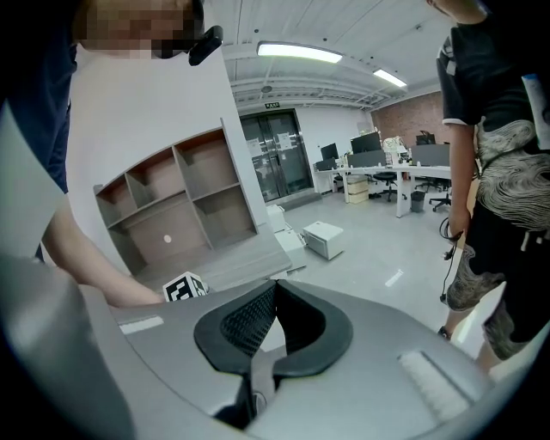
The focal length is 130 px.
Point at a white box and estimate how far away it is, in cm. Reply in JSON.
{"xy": [326, 240], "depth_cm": 121.2}
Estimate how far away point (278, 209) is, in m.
1.69
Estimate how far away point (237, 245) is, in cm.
59.7
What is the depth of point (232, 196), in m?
0.69
